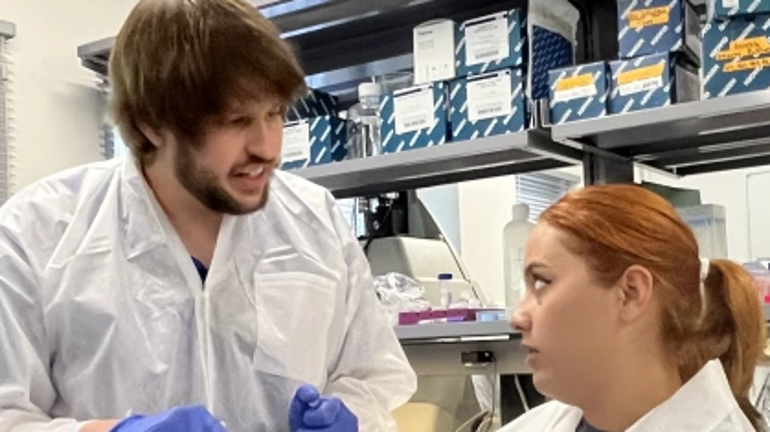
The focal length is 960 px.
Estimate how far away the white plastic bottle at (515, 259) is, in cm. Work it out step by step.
Opposite edges: (523, 203), (508, 315)
True size ≈ 27.1 cm
Size in the image = sqrt((523 - 508)^2 + (315 - 203)^2) = 113 px
Distance from the camera = focal length * true size / size in the image = 960 * 27.1 / 113 = 230.2 cm
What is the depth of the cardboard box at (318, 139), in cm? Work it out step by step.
Opposite edges: (282, 142), (346, 142)
True size ≈ 14.8 cm
Size in the image = 346 - 282 = 64 px
Distance from the camera = focal length * true size / size in the image = 960 * 14.8 / 64 = 222.0 cm
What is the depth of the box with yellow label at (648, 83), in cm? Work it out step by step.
Opposite edges: (608, 88), (698, 75)
True size ≈ 16.6 cm
Size in the image = sqrt((698 - 608)^2 + (88 - 75)^2) = 91 px
Distance from the camera = focal length * true size / size in the image = 960 * 16.6 / 91 = 175.1 cm
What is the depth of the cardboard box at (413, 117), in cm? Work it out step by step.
Opposite edges: (414, 85), (414, 149)
True size ≈ 13.4 cm
Size in the image = 149 - 85 = 64 px
Distance from the camera = focal length * true size / size in the image = 960 * 13.4 / 64 = 201.0 cm
